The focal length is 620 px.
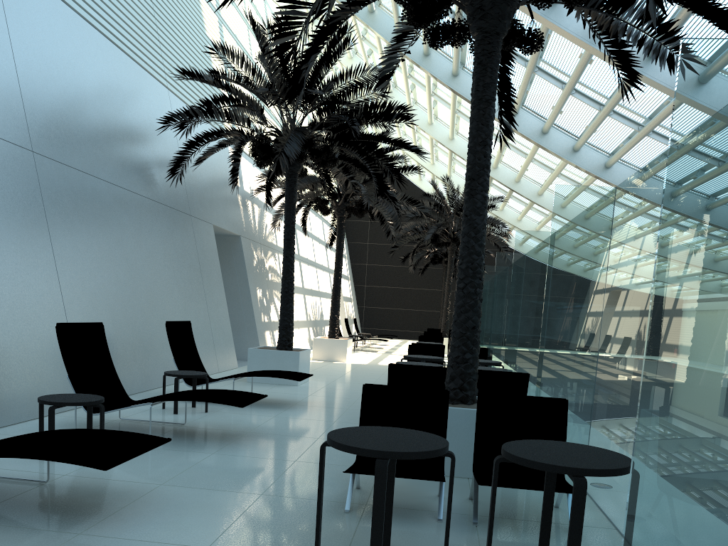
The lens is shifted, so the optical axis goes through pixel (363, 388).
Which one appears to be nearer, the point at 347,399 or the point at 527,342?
the point at 527,342

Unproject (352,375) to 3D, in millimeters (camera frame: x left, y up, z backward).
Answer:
(268, 288, -14167)

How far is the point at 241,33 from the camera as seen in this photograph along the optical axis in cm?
1895

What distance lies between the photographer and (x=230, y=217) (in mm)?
15353

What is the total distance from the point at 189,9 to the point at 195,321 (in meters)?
7.96

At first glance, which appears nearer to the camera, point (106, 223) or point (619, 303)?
point (619, 303)

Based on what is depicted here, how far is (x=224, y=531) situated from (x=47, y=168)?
6.43 metres

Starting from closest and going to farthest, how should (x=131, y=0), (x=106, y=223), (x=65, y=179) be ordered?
(x=65, y=179), (x=106, y=223), (x=131, y=0)

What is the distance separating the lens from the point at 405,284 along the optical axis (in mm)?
36107

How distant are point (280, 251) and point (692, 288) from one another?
18.2 meters

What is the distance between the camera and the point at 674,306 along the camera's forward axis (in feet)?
8.68

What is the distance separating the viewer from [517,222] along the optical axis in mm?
28626

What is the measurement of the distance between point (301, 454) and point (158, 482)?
163cm

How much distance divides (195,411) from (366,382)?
5328 mm

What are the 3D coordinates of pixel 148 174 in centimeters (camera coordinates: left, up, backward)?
(384, 381, -1104)

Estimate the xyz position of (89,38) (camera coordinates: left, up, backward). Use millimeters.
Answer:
(4279, 5455, -9651)

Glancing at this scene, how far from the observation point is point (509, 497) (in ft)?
17.0

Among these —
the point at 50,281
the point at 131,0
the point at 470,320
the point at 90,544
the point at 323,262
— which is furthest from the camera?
the point at 323,262

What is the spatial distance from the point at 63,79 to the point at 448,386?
7.19m

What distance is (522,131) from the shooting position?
16.7 meters

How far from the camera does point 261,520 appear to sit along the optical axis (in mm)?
4246

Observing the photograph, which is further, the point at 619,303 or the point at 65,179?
the point at 65,179

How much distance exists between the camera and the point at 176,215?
12039 millimetres
